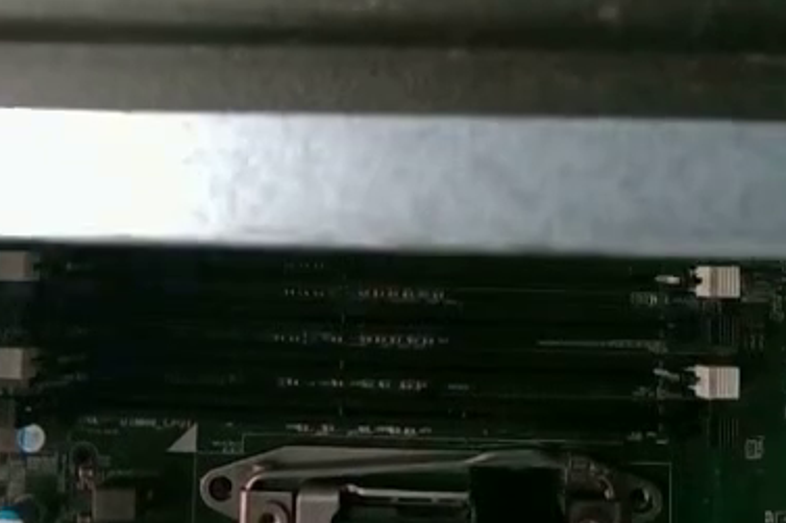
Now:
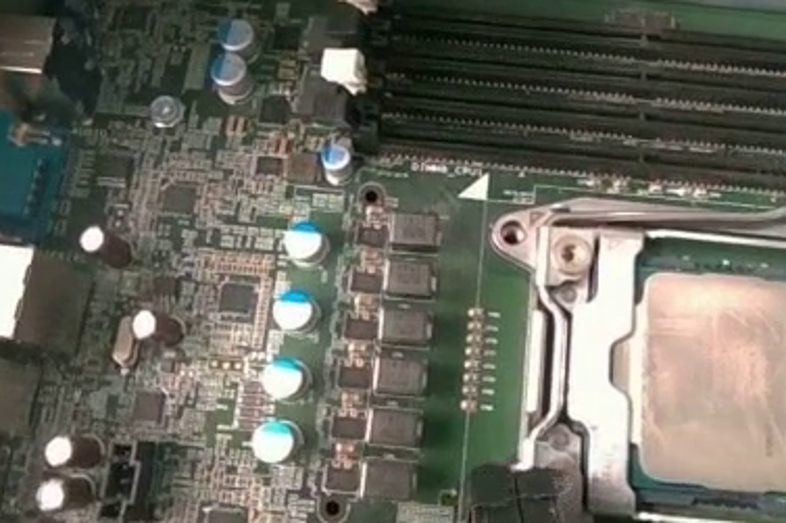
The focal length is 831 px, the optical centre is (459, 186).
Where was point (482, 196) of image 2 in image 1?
[192, 448]
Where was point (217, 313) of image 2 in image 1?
out of view
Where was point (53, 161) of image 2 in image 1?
out of view
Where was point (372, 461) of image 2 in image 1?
out of view
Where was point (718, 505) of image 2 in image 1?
out of view
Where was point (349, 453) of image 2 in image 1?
out of view
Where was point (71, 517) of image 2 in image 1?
out of view
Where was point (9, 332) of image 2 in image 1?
out of view
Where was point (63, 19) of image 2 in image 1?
out of view
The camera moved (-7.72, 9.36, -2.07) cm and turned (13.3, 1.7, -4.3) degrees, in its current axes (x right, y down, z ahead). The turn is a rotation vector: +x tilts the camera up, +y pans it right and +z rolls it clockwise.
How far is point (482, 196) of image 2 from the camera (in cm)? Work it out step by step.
Same point in image 1: (192, 448)
Lens distortion: small
With the camera's turn undone = (192, 448) rotated by (-13.3, -1.7, 4.3) degrees = (105, 660)
Parallax in y = 660 - 196 = 464 px
Pixels from centre = 660 - 186 = 474 px
Depth = (focal length * move down - pixels from centre * move ahead) / parallax = (831 * 9.36 - 474 * (-2.07)) / 464 = (7778.16 - (-981.18)) / 464 = 8759.34 / 464 = 18.9 cm
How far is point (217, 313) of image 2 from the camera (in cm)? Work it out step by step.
Same point in image 1: out of view, so can't triangulate
Estimated depth ~ 17.7 cm
